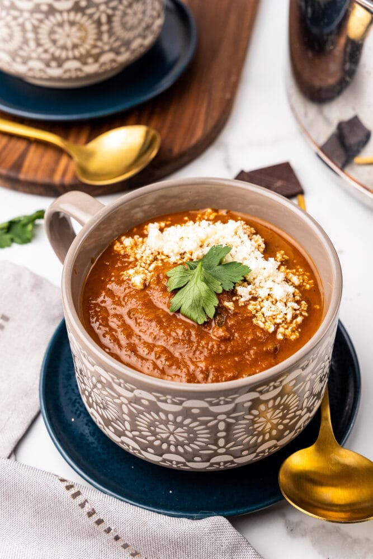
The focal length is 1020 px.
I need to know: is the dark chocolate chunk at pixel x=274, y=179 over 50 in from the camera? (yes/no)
no
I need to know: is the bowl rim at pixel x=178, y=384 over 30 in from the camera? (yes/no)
no
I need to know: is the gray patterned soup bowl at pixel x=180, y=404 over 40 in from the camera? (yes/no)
no
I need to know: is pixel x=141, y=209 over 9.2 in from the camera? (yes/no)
yes
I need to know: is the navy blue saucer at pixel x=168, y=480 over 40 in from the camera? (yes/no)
no
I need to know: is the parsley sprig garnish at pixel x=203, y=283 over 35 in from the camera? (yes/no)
no
